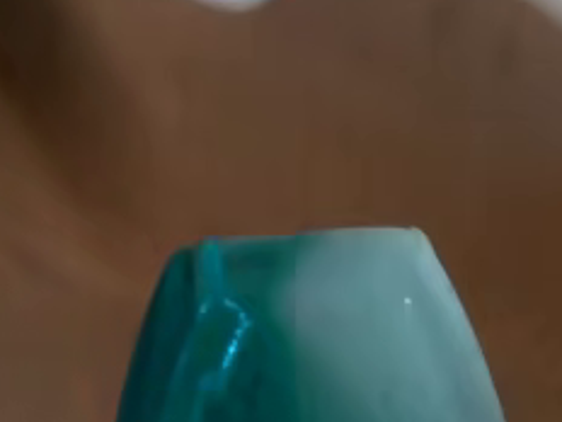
| the point at (224,144) depth value | 47.4 cm |
| distance camera to the point at (422,120) | 59.7 cm |
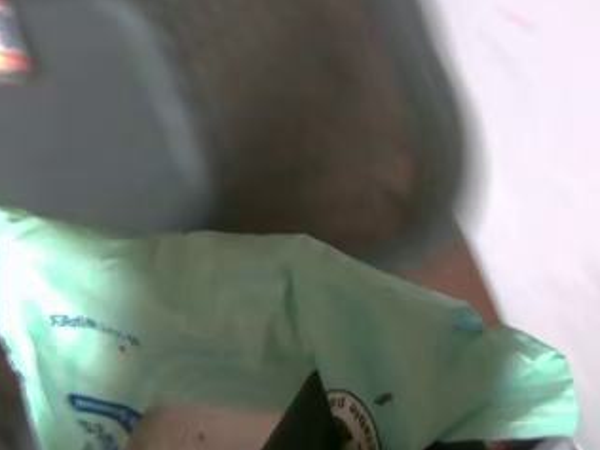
| the point at (179,54) depth value | 48.6 cm |
| distance camera to the point at (295,75) | 40.5 cm |
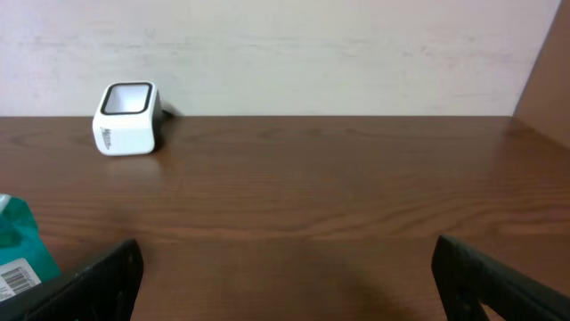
| the point at (280,98) depth value | 59.0 cm |
| distance camera to the point at (251,146) | 49.5 cm |
